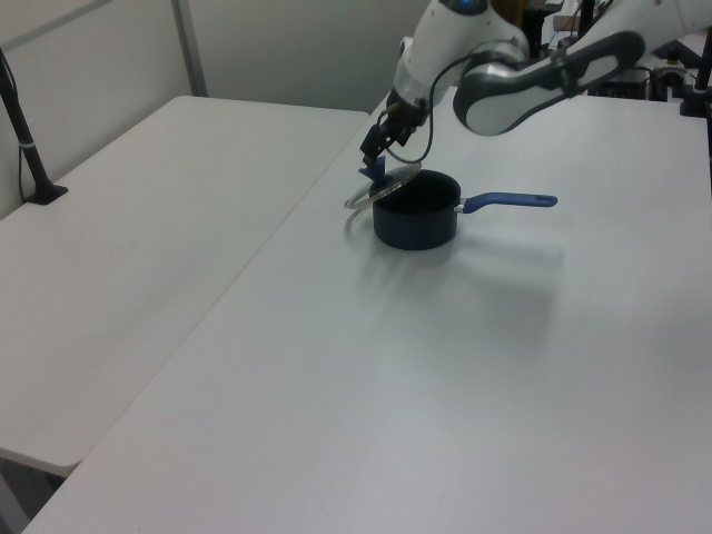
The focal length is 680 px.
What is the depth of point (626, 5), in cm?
86.3
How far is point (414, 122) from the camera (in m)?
1.120
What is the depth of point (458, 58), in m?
0.996
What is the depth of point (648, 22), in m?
0.860
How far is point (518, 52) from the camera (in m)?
0.983
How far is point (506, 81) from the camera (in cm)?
93.0
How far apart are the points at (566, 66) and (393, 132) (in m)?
0.338
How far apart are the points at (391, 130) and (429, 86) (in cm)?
12.4
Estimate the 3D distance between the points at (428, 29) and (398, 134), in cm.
21.8
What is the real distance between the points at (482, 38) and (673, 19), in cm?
25.2
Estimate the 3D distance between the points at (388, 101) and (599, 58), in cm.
35.5
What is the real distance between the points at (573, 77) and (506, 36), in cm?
13.4
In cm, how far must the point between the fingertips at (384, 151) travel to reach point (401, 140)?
4.4
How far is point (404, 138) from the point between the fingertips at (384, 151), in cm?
4.6
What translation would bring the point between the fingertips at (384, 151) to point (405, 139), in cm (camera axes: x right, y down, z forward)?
3.9, -2.4, 0.9
